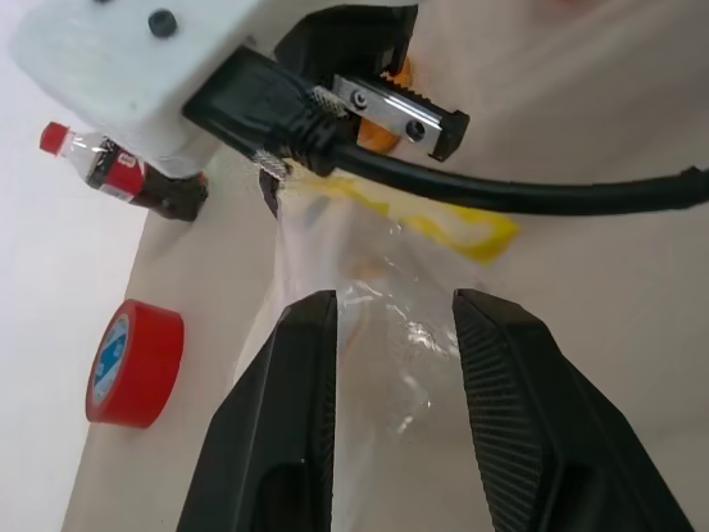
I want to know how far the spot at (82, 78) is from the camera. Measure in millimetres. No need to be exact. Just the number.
91
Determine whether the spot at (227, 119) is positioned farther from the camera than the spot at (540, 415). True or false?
true
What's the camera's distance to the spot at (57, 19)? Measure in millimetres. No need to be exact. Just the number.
94
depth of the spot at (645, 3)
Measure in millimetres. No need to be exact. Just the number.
186
